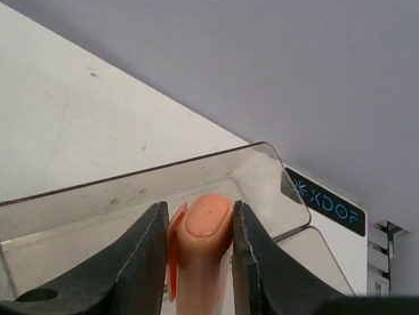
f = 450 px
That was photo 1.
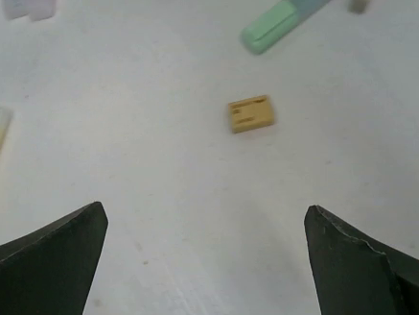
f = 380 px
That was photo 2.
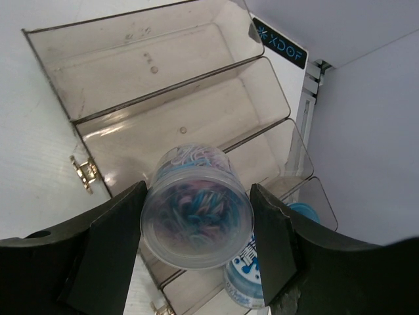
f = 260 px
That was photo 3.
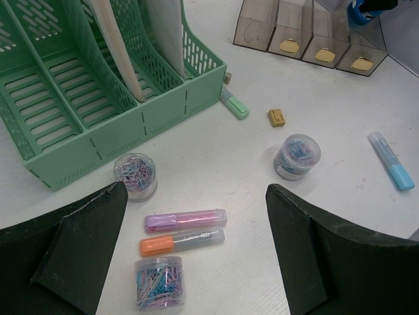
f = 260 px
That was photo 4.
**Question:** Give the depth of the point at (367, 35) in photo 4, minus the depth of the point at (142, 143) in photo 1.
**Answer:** 182 millimetres.

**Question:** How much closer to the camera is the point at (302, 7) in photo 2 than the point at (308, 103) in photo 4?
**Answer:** 216 millimetres.

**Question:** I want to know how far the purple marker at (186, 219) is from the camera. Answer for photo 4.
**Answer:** 367 millimetres.

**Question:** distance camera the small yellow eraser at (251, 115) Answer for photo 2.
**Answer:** 287 millimetres.

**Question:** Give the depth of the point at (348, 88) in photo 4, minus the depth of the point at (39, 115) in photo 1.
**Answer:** 195 millimetres.

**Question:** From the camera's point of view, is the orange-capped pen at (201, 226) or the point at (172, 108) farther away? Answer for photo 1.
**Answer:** The point at (172, 108).

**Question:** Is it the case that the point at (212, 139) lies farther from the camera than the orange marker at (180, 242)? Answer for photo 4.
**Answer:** Yes.

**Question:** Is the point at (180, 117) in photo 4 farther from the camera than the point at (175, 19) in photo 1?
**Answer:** Yes.

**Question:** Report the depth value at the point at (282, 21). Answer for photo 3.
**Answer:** 390 millimetres.

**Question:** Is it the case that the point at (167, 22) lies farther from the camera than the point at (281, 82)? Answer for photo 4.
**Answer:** No.

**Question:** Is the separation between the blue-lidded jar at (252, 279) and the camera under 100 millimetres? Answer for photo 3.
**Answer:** No.

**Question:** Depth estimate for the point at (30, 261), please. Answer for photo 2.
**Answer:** 94 millimetres.

